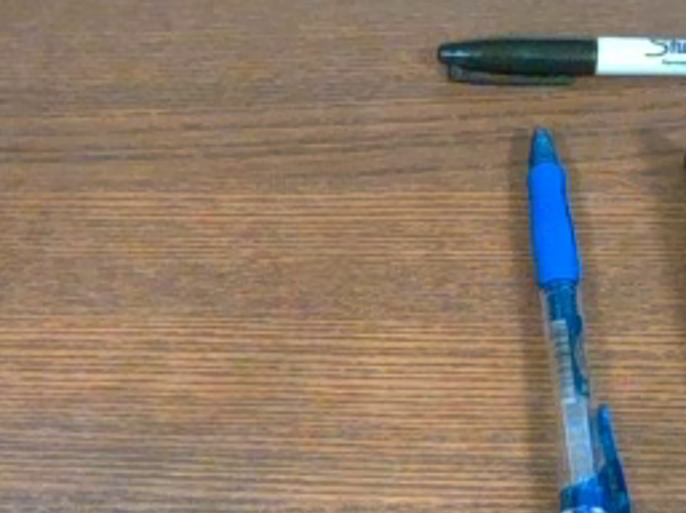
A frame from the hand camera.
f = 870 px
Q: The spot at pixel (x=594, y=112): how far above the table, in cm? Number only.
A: 0.0
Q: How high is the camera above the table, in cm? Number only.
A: 20.7
